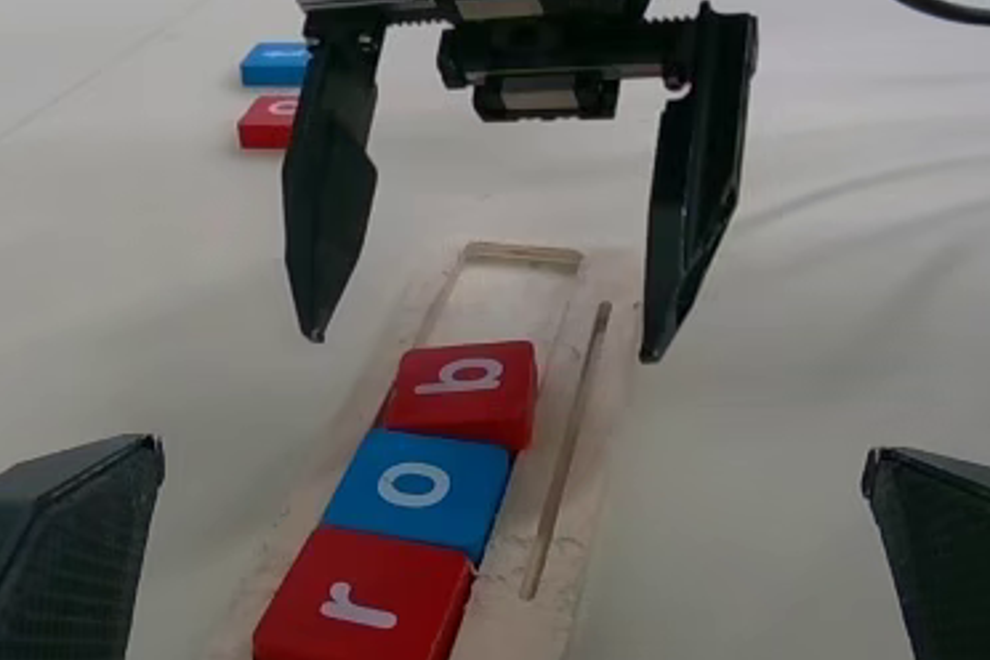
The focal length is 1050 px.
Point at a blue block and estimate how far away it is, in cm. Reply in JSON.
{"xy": [408, 488], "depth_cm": 19.7}
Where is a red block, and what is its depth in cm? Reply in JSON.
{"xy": [368, 608], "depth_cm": 17.2}
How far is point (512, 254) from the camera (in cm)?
28.7
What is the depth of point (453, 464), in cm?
20.3
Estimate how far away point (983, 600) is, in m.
0.082
